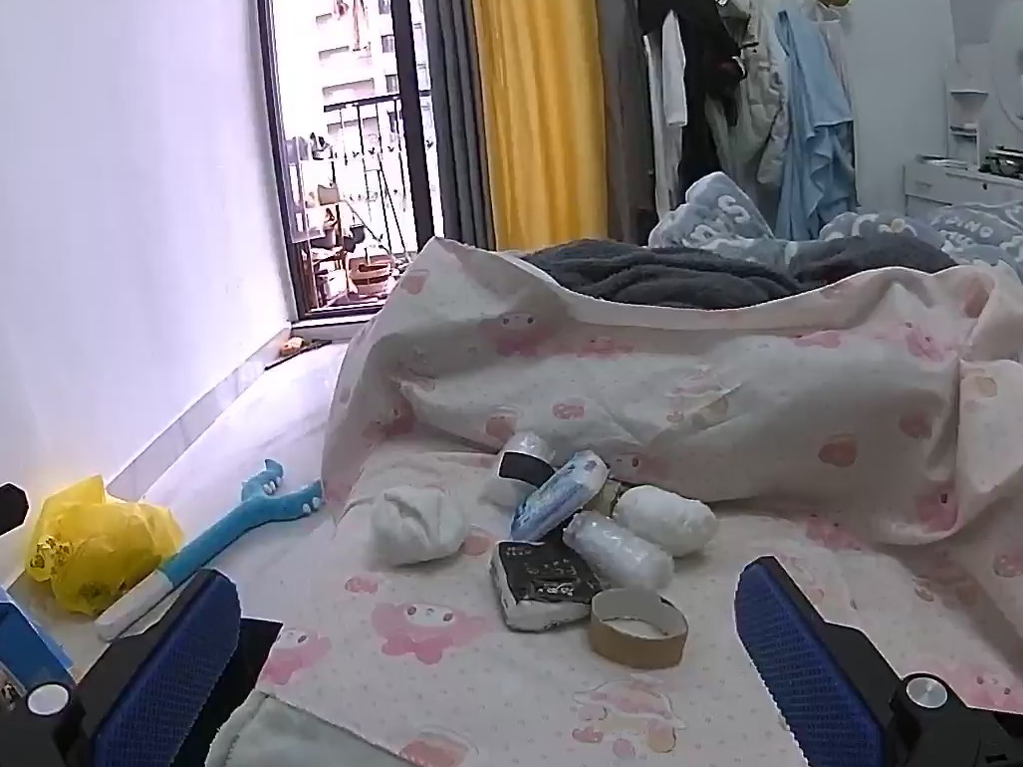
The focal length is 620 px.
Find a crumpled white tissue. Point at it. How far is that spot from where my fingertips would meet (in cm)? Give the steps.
Where the fingertips would meet: pixel (490, 558), depth ≈ 12.9 cm
Crumpled white tissue: pixel (416, 525), depth ≈ 38.4 cm
Forward = object depth − fingertip depth = 38.4 − 12.9 = 25.5 cm
Right of the fingertips ≈ -4.5 cm
Down from the fingertips ≈ 5.0 cm
Straight-line distance = √(forward² + right² + down²) = √(25.5² + (-4.5)² + 5.0²) = 26.4 cm
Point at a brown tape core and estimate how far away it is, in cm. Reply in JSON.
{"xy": [637, 627], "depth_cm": 30.4}
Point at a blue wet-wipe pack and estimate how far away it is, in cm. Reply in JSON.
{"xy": [557, 494], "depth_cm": 39.8}
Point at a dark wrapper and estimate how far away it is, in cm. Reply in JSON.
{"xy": [540, 583], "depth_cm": 34.0}
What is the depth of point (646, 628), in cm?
30.1
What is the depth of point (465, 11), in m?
1.820
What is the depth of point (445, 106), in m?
1.959
